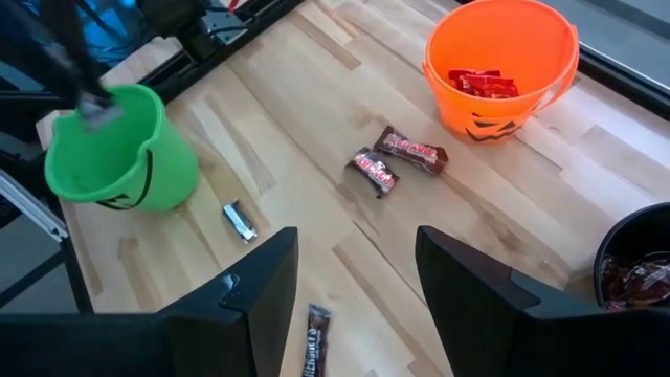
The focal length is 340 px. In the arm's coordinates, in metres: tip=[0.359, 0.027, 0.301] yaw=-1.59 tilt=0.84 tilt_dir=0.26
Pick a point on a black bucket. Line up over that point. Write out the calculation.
Black bucket: pixel (639, 261)
Where the gripper would land: (424, 316)
Offset right in the image ≈ 0.201 m
Offset up in the image ≈ 0.041 m
Image right, in the arm's axes = (cos(yaw), sin(yaw)) = (cos(-1.59), sin(-1.59)) = (-0.019, -1.000)
Image up, in the arm's axes = (-sin(yaw), cos(yaw)) = (1.000, -0.019)
Move = offset right × image right + offset up × image up = 0.201 × (-0.019, -1.000) + 0.041 × (1.000, -0.019) = (0.037, -0.202) m
New position = tip + move = (0.359, 0.027) + (0.037, -0.202) = (0.396, -0.175) m
Length of the move = √(0.037² + (-0.202)²) = 0.205 m
Lined up before the move (within 0.02 m)? 0.205 ≥ 0.02, so no
